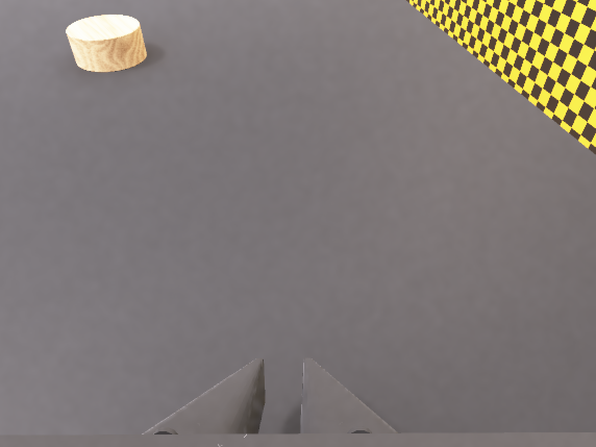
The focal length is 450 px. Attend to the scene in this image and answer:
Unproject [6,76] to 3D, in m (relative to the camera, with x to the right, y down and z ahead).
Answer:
(-0.204, -0.103, 0.320)

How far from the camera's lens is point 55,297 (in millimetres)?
177

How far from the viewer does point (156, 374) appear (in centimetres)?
15.3

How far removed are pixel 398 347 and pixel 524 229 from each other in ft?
0.300

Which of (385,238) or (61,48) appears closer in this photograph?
(385,238)

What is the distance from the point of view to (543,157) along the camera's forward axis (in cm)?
24.9

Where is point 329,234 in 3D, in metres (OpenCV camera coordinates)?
(0.014, 0.005, 0.203)

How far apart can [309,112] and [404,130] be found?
0.197 feet

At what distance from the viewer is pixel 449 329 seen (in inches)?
6.53

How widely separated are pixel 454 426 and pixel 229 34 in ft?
1.125

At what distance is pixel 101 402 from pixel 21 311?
0.055 meters

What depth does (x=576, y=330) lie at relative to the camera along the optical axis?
16.6 centimetres

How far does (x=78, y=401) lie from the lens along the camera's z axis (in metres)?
0.146

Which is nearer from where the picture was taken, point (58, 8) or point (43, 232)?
point (43, 232)

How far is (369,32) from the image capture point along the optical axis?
1.264 feet

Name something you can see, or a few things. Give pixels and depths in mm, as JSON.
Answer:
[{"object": "cylinder", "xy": [106, 43], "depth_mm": 313}]

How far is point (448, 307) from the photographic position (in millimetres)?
173

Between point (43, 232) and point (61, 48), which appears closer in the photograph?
point (43, 232)
